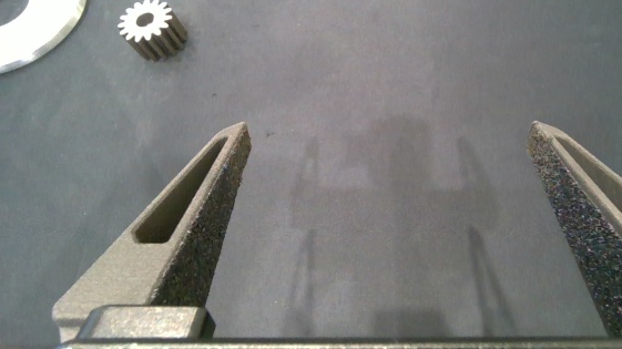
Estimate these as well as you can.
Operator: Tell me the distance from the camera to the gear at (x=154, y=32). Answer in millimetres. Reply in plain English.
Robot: It's 269 millimetres away.
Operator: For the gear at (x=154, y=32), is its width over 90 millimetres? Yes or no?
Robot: No.
